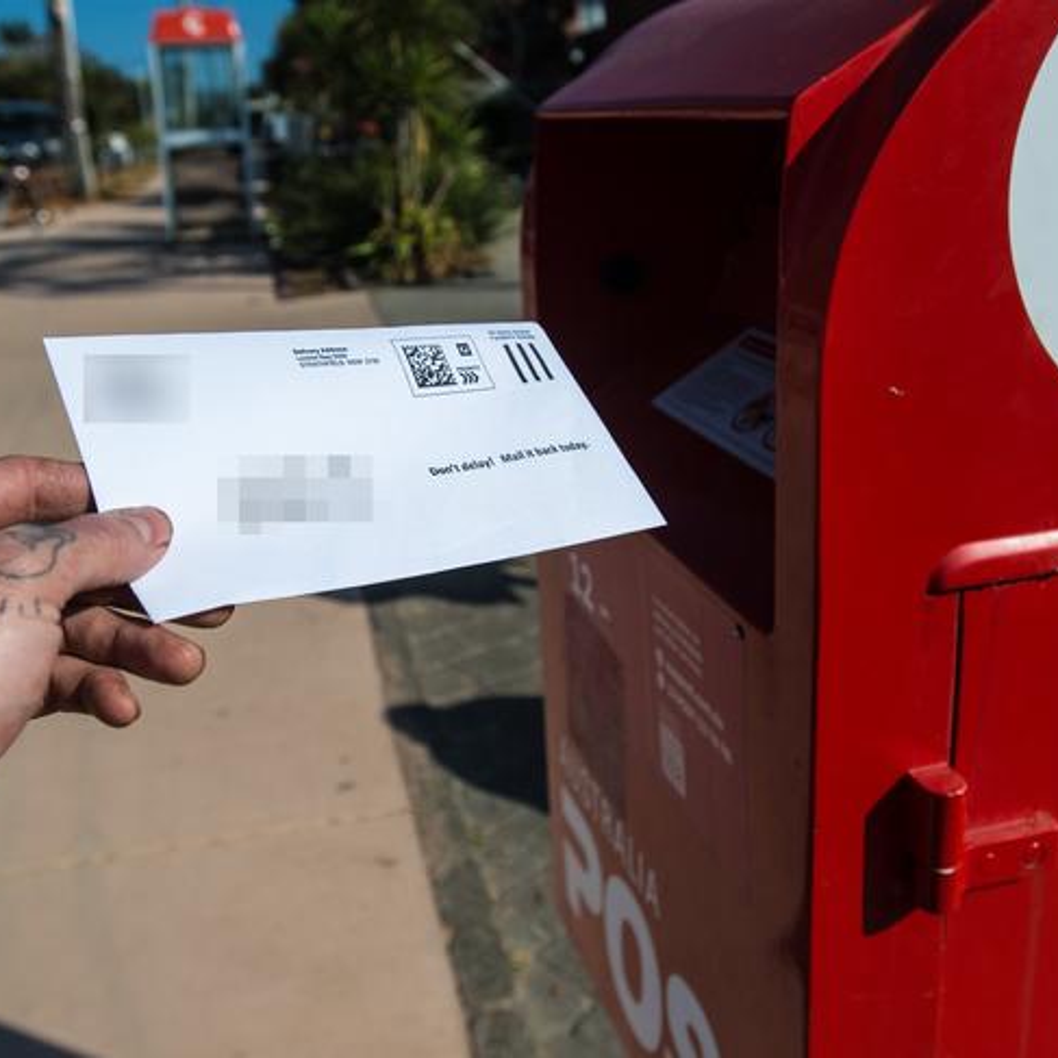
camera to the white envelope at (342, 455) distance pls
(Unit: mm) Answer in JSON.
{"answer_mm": 705}
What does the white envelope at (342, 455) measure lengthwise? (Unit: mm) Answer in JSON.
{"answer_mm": 214}
